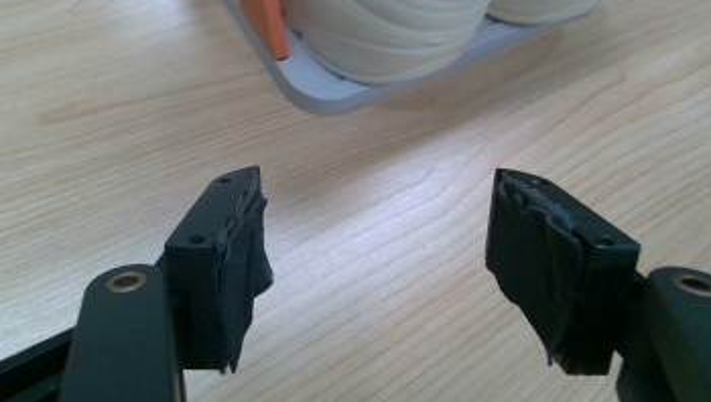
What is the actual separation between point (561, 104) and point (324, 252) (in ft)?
0.55

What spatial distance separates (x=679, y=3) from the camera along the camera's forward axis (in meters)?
0.33

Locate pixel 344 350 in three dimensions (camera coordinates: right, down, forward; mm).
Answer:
(-5, 57, 169)

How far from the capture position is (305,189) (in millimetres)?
194

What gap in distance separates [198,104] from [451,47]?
4.62 inches

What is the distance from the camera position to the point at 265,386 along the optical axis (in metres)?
0.16

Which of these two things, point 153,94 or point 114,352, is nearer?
point 114,352

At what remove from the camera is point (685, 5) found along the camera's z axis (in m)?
0.33

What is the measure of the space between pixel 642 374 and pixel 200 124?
0.590ft

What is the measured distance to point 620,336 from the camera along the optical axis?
0.249ft

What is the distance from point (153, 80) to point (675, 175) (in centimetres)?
28.0

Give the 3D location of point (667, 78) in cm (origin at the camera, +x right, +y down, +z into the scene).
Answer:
(19.8, -7.9, 28.9)

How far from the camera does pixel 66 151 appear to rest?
0.17m

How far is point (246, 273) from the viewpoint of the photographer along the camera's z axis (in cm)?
8.8

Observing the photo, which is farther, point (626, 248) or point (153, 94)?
point (153, 94)

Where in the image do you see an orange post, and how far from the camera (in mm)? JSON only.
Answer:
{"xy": [263, 1], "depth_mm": 189}

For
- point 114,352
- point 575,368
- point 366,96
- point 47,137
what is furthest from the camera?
point 366,96

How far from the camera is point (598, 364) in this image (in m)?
0.08
